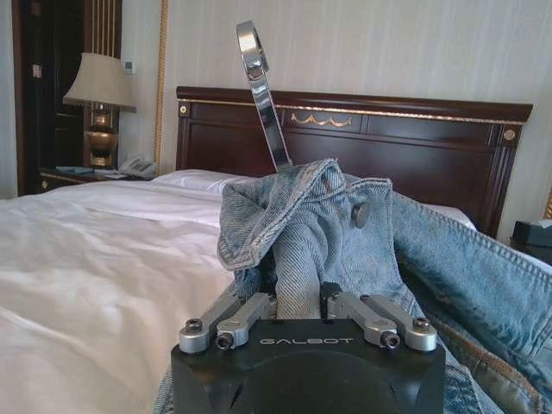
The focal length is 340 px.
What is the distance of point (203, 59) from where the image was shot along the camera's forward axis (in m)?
2.15

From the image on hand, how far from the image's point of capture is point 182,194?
4.200 feet

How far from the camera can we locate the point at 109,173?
6.815 feet

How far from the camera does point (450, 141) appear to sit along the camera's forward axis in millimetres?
1698

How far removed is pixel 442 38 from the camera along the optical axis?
5.464ft

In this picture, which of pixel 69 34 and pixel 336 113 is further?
pixel 69 34

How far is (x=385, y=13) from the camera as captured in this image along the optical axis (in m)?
1.74

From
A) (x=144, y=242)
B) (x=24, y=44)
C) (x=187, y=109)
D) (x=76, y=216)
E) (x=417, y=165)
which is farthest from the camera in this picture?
(x=24, y=44)

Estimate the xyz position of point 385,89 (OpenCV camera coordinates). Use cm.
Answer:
(56.9, -65.7, 179.6)

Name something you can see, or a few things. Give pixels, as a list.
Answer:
- hanger (261, 90)

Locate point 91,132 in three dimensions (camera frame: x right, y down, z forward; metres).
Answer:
(-1.211, -0.526, 2.198)

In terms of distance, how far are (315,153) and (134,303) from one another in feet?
5.17

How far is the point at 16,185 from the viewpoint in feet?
9.58

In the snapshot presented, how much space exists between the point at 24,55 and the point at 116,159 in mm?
1299

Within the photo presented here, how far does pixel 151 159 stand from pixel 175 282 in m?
1.94

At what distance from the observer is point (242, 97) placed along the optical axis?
2040 mm

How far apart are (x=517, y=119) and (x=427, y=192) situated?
513 mm

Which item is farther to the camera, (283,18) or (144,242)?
(283,18)
